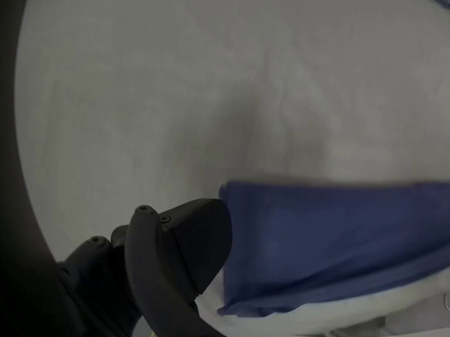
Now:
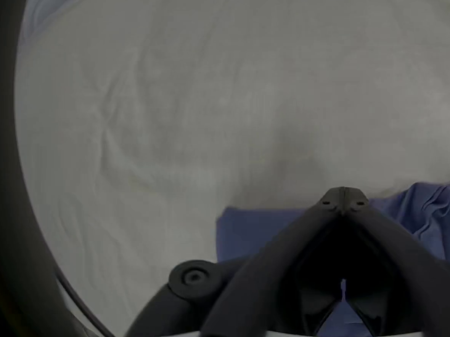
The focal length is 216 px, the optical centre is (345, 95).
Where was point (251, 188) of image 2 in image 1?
[420, 167]
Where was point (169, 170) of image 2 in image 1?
[371, 154]
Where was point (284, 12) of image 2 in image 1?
[396, 33]
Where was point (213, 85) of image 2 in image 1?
[378, 88]
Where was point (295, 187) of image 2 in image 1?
[437, 168]
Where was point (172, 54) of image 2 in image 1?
[331, 46]
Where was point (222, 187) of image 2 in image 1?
[406, 166]
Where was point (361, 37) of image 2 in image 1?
[444, 72]
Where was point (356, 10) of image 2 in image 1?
[435, 45]
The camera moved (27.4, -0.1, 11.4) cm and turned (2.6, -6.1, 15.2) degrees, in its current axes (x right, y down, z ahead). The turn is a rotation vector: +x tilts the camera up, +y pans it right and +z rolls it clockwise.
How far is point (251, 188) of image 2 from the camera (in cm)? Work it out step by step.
Same point in image 1: (420, 167)
Lens distortion: too large to triangulate
Estimated depth ≈ 18.7 cm
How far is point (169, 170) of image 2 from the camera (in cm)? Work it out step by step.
Same point in image 1: (371, 154)
Lens distortion: too large to triangulate
Estimated depth ≈ 16.9 cm
